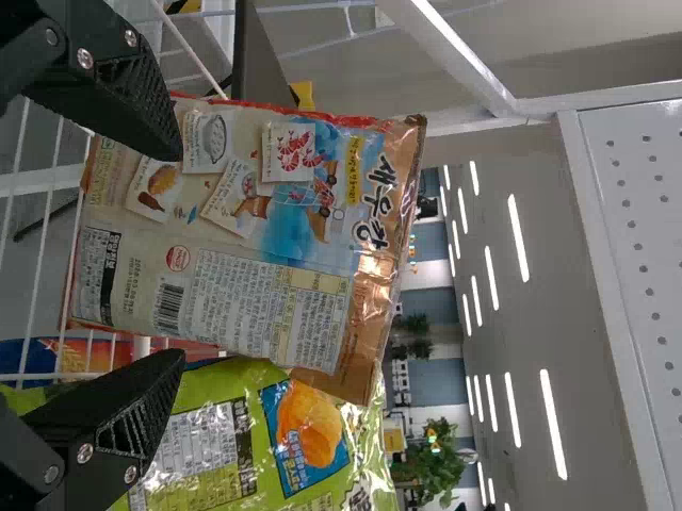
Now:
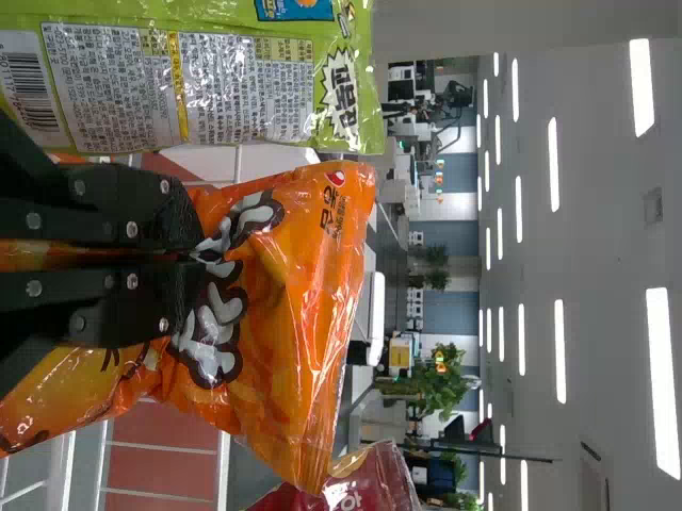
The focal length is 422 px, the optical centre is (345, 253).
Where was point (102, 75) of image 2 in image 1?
out of view
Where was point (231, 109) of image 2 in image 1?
out of view
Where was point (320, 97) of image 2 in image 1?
out of view
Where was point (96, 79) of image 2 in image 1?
out of view
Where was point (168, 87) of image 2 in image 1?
out of view
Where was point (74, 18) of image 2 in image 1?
out of view
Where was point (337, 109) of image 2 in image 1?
out of view
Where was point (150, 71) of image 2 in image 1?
out of view
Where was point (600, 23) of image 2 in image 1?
[542, 132]
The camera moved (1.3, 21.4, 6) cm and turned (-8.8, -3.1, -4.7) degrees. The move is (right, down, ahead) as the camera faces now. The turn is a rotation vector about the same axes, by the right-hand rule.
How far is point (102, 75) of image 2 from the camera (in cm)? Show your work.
Match in image 1: out of view, so can't triangulate
Depth by eye ≈ 18.9 cm
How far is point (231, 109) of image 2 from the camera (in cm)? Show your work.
Match in image 1: out of view, so can't triangulate
Depth by eye ≈ 20.9 cm
